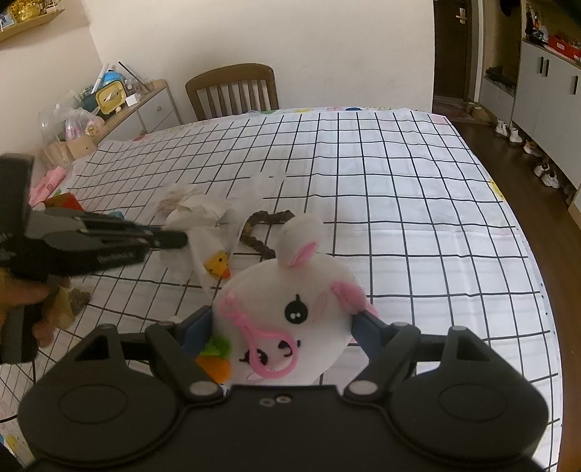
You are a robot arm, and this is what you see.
breadth of the bunny (inches) = 3
range the bunny @ <285, 313> to the brown scrunchie @ <261, 217> (inches) = 8
camera-nearest of the brown scrunchie and the bunny = bunny
